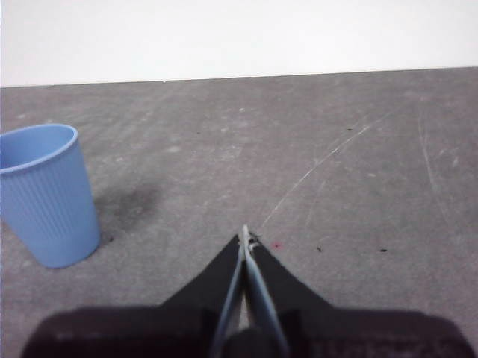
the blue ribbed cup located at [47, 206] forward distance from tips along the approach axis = 4.6 inches
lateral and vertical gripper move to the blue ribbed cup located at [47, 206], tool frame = left by 5.9 inches; down by 1.6 inches
